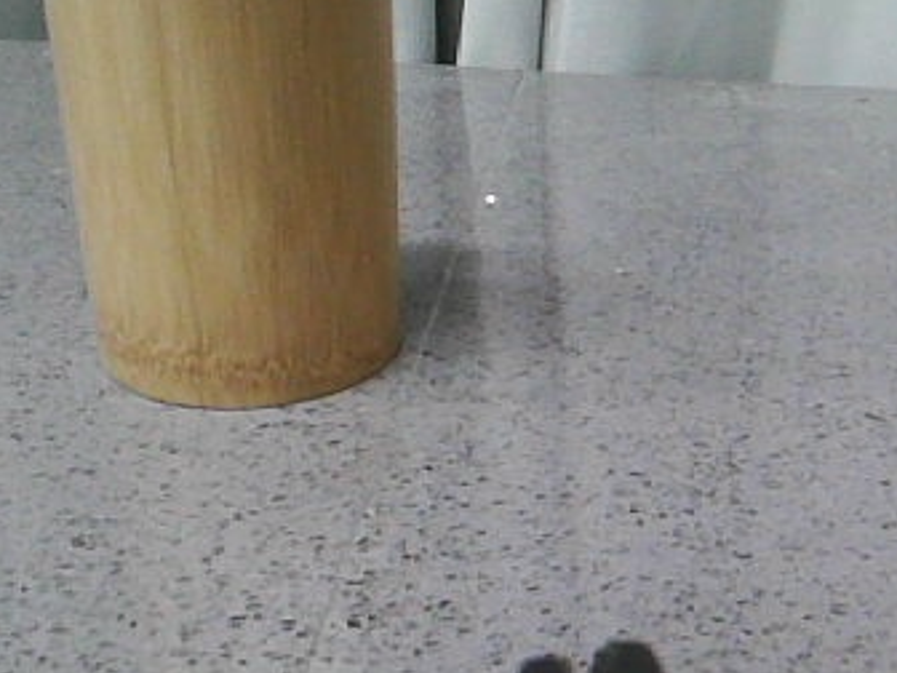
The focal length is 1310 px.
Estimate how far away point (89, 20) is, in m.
0.289
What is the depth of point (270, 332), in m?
0.321
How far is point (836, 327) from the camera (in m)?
0.391
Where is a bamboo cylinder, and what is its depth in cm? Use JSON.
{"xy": [222, 105], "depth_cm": 29.3}
